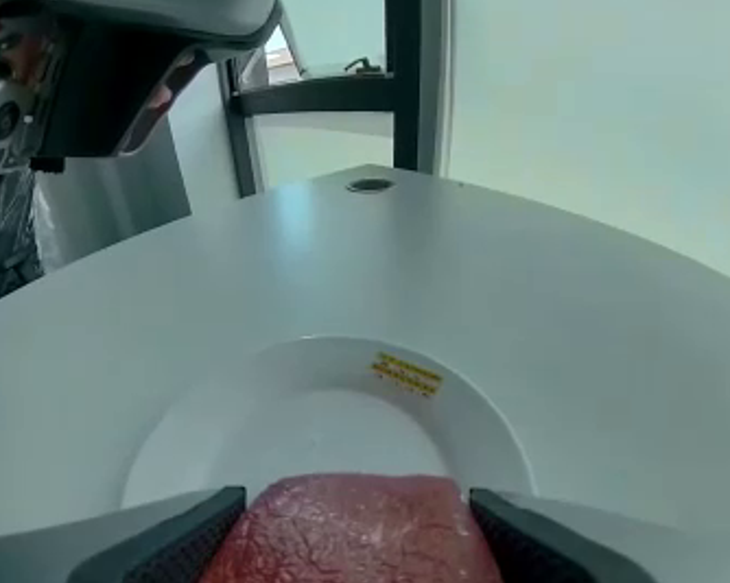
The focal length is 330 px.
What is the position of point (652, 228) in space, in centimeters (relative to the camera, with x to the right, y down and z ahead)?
(51.4, -12.2, 48.9)

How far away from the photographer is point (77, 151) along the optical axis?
0.101m

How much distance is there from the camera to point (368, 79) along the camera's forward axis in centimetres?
73.5

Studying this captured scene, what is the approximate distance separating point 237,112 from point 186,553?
1.333m

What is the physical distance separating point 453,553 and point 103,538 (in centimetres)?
8.3

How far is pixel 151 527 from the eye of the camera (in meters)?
0.059

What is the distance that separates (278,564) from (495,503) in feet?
0.211

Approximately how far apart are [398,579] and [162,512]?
6.4 cm

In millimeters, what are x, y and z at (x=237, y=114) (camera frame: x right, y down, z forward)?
(-460, -657, 1097)

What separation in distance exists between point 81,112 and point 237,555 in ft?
0.520

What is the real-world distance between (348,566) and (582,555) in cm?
5.2

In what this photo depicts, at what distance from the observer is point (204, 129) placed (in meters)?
1.051

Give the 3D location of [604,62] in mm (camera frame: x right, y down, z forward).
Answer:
(401, -391, 433)

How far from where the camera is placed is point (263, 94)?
38.32 inches

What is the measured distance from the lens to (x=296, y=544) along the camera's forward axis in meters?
0.067

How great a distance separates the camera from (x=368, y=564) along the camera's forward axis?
0.202 ft

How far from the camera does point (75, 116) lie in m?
0.093

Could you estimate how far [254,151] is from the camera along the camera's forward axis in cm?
117.0
